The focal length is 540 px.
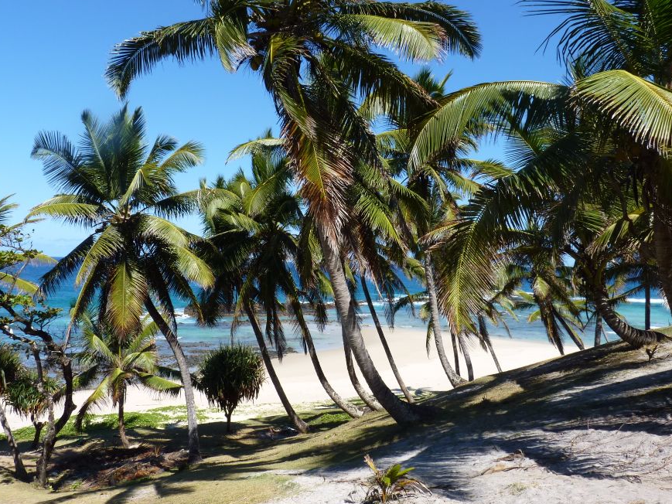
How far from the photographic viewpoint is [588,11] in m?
6.66

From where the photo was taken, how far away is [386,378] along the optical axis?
31.8 meters

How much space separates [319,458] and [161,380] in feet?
28.1

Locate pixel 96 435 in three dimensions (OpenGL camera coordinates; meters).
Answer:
(-8.48, -6.49, -19.02)

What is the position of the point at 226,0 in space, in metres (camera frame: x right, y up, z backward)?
(-1.74, 3.99, -8.52)

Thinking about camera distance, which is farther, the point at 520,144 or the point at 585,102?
the point at 520,144

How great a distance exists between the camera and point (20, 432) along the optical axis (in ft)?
64.5

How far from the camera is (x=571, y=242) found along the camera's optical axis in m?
11.6

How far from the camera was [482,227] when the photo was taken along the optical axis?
698cm

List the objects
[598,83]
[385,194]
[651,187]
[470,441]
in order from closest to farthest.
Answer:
[598,83] < [651,187] < [470,441] < [385,194]

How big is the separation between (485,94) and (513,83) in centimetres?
39

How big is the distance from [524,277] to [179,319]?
2291 inches

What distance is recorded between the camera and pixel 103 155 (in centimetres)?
1286

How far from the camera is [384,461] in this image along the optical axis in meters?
8.46

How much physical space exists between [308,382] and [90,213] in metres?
21.0

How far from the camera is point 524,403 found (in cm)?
991

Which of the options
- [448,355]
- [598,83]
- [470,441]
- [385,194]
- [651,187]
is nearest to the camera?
[598,83]

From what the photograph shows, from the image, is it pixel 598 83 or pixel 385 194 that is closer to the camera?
pixel 598 83

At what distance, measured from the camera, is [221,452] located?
15.5 m

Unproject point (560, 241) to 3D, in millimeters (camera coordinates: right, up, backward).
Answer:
(3024, 142, -7386)

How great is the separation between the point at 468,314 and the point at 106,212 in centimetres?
940

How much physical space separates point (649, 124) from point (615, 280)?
74.6ft
